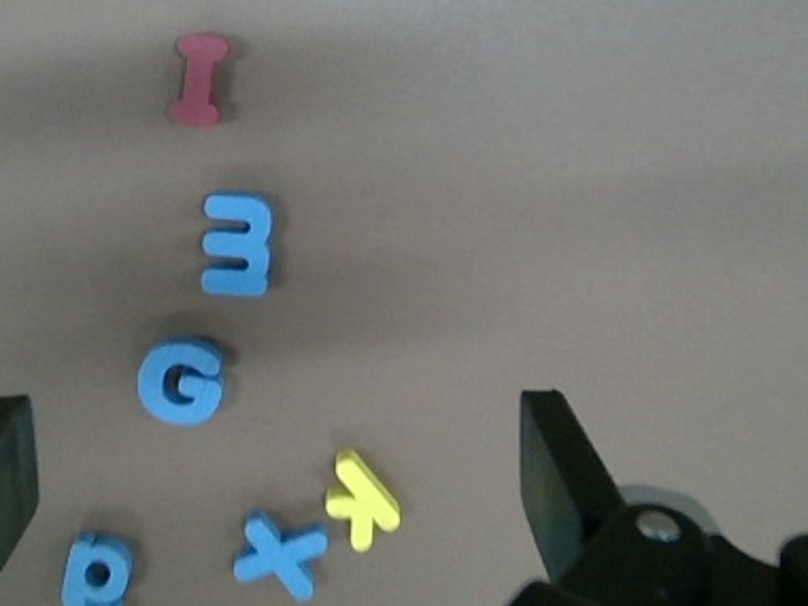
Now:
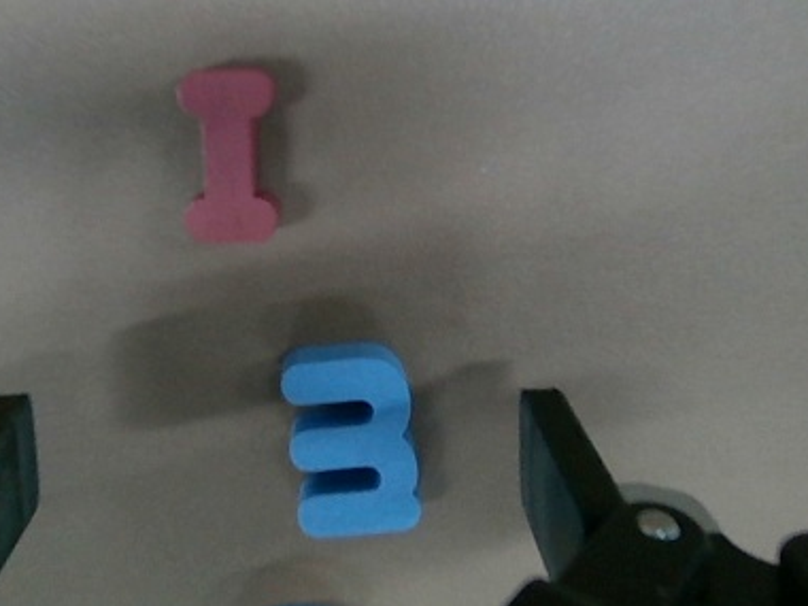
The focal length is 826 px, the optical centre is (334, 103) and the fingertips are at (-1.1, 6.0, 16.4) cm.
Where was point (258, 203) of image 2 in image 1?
[209, 107]
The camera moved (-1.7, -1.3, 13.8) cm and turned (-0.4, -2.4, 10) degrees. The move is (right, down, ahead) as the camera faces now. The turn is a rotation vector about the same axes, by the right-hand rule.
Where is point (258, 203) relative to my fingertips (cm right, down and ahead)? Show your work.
In image 1: (209, 107)
Lens distortion: small
Without the rotation = (209, 107) rotated by (0.4, 2.4, -10) degrees = (246, 120)
Parallax in y = 120 - 203 = -83 px
Pixels from centre = 120 - 103 = 17 px
Depth = (focal length * move down - pixels from centre * move ahead) / parallax = (826 * (-1.3) - 17 * 13.8) / (-83) = (-1073.8 - 234.6) / (-83) = -1308.4 / (-83) = 15.8 cm
Right of the camera = (x - centre x) * depth / focal length = (258 - 334) * 15.8 / 826 = -1.5 cm
Down from the camera = (y - centre y) * depth / focal length = (203 - 103) * 15.8 / 826 = 1.9 cm
From the fingertips = (right, down, depth) - fingertips = (-1.5, 1.9, 15.8) - (-1.1, 6.0, 16.4) = (-0.4, -4.1, -0.6) cm
Between the fingers? no
